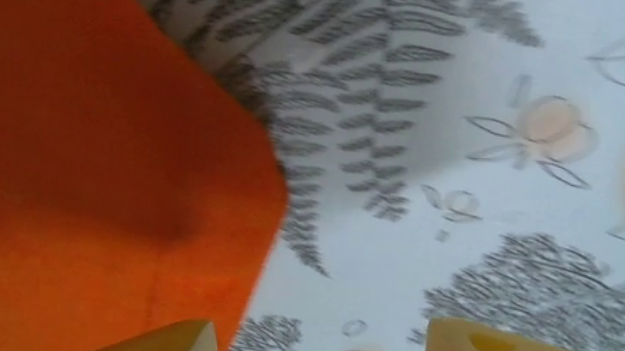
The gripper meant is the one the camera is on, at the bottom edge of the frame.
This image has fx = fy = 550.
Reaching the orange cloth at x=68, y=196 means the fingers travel 5.0 cm to the left, 1.5 cm up and 2.3 cm forward.
